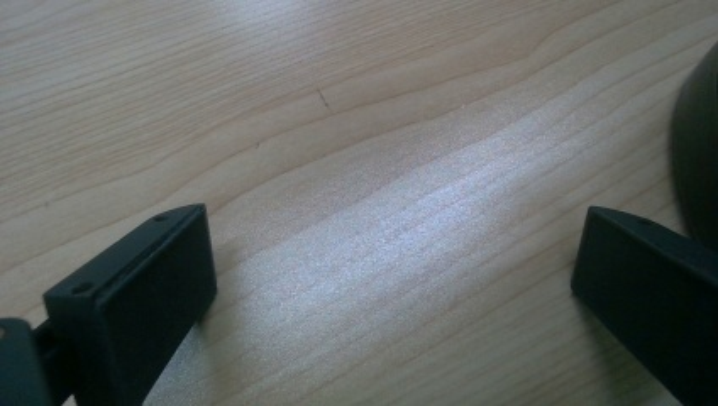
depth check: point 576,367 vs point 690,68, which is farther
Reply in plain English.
Looks like point 690,68.
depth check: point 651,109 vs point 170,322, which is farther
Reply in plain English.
Looks like point 651,109.
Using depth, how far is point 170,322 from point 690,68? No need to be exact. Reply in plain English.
Around 18 cm.
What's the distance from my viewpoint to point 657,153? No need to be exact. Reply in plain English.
12 cm.
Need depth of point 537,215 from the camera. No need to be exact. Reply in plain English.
The depth is 11 cm.
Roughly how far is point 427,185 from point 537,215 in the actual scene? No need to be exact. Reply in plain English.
~3 cm
